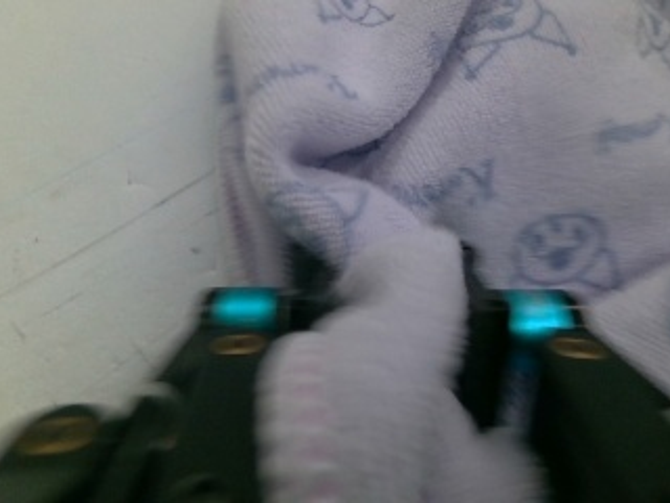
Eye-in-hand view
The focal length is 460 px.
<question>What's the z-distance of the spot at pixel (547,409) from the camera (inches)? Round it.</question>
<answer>Around 3 in</answer>
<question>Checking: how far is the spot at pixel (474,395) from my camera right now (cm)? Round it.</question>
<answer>Around 8 cm</answer>
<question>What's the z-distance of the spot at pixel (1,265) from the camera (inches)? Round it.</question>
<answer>Around 4 in</answer>
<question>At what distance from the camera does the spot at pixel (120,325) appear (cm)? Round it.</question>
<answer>Around 11 cm</answer>
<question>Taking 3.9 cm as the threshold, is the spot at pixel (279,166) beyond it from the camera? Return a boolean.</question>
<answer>True</answer>
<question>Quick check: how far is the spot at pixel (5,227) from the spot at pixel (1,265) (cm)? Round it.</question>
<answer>Around 1 cm</answer>
